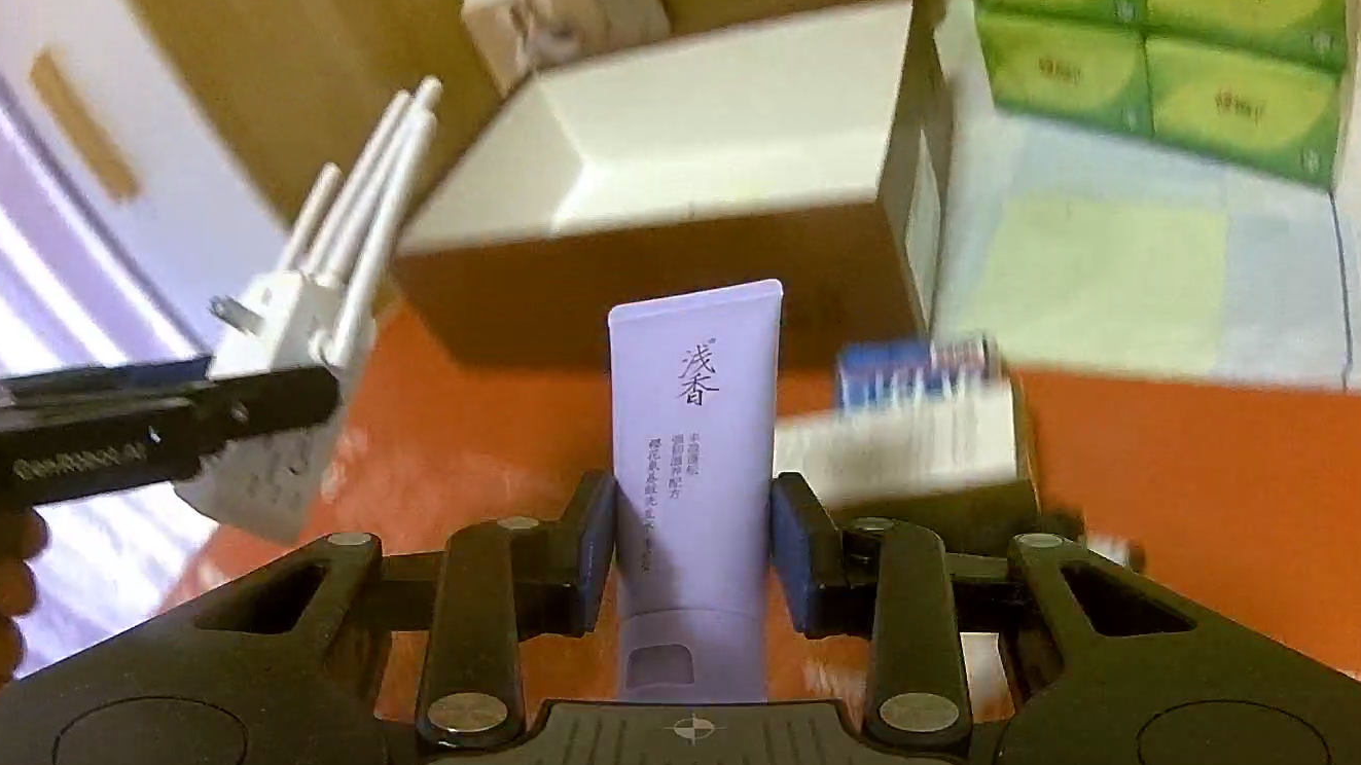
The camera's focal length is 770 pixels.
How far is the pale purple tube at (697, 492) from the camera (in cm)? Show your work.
Actual size ≈ 2.5 cm
Endpoints: (619, 492), (767, 492)
Size in pixels = 767 - 619 = 148 px
Distance = focal length · actual size / size in pixels = 770 · 2.5 / 148 = 13.0 cm
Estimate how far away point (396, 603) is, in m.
0.08
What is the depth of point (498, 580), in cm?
8.0
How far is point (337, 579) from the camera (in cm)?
7.7
